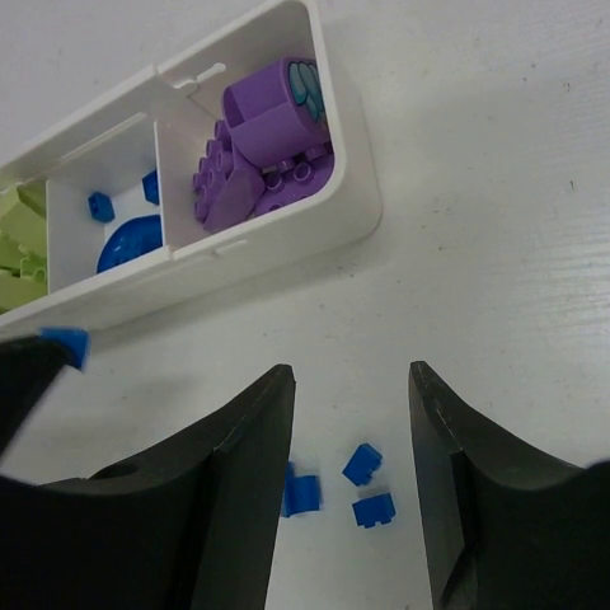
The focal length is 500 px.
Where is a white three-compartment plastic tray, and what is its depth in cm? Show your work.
Location: (153, 121)
Endpoints: (113, 90), (186, 297)
Span in pixels = sqrt((186 - 113)**2 + (297 - 90)**2) = 219 px
Actual span ~ 10.6 cm
Distance = focal length * actual span / span in pixels = 500 * 10.6 / 219 = 24.2 cm
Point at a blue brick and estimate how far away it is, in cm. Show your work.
Location: (367, 458)
Endpoints: (352, 482), (373, 449)
Span in pixels = sqrt((373 - 352)**2 + (482 - 449)**2) = 39 px
Actual span ~ 1.8 cm
Distance = focal length * actual span / span in pixels = 500 * 1.8 / 39 = 23.1 cm
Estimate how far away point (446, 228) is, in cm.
22.6
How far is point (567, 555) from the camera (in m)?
0.038
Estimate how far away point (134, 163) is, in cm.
28.7
